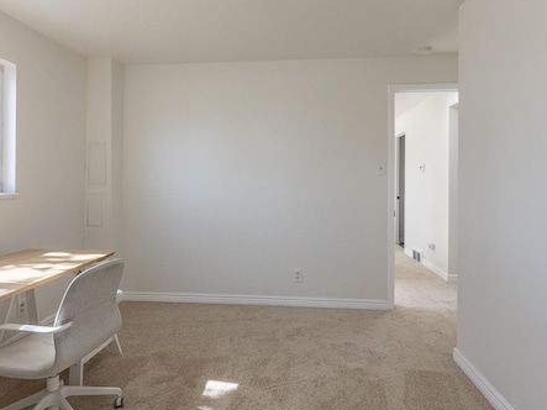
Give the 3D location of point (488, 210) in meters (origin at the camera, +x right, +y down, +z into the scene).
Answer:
(1.24, 0.03, 2.09)

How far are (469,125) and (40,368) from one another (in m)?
2.67

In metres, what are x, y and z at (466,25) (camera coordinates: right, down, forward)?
(1.27, -1.18, 2.29)

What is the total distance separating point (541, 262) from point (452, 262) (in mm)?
3090

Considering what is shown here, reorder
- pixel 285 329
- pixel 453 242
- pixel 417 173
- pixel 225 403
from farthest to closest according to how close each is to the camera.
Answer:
pixel 417 173, pixel 453 242, pixel 285 329, pixel 225 403

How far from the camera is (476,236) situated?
2236 millimetres

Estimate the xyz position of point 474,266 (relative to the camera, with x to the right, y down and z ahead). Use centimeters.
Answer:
(125, 38, 226)

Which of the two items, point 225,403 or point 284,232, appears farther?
point 284,232

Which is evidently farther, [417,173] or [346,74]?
[417,173]

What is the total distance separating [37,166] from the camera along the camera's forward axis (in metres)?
2.85

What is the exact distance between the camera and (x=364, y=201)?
3.54 meters

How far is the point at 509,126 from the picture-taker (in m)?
1.86

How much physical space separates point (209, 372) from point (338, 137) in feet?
7.75

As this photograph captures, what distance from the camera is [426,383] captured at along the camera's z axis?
2.30 metres

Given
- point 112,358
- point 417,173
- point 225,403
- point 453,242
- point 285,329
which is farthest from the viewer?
point 417,173

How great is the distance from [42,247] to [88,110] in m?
1.42

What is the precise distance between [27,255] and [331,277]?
260 centimetres

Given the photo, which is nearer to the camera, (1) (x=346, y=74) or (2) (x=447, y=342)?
(2) (x=447, y=342)

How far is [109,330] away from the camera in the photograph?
1.86 meters

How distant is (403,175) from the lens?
23.2ft

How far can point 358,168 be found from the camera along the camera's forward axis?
353 cm

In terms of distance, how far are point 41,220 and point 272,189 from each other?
2057mm

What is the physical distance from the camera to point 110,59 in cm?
344
